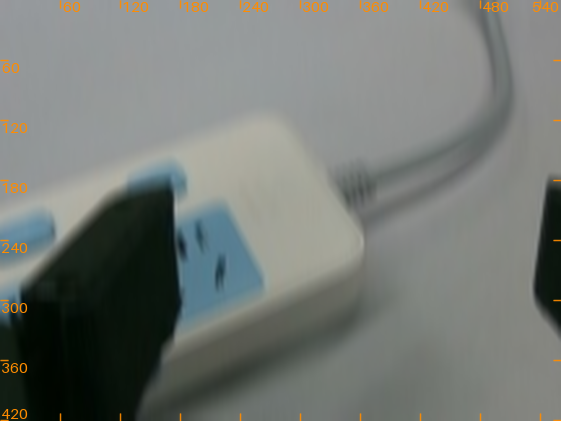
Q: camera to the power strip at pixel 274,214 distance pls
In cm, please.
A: 17.4 cm.
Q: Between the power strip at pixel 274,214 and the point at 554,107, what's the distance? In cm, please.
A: 14.4 cm.
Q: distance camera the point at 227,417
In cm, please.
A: 17.0 cm.
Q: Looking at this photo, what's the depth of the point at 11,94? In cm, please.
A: 26.4 cm.
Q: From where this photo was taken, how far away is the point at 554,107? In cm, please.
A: 23.7 cm.
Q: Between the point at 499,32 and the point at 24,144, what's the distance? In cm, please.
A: 22.3 cm.
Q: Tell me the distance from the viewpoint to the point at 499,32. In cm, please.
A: 26.2 cm.
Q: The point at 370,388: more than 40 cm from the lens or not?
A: No.
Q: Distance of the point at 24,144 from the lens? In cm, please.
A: 24.4 cm.
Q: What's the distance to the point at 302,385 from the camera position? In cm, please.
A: 17.4 cm.
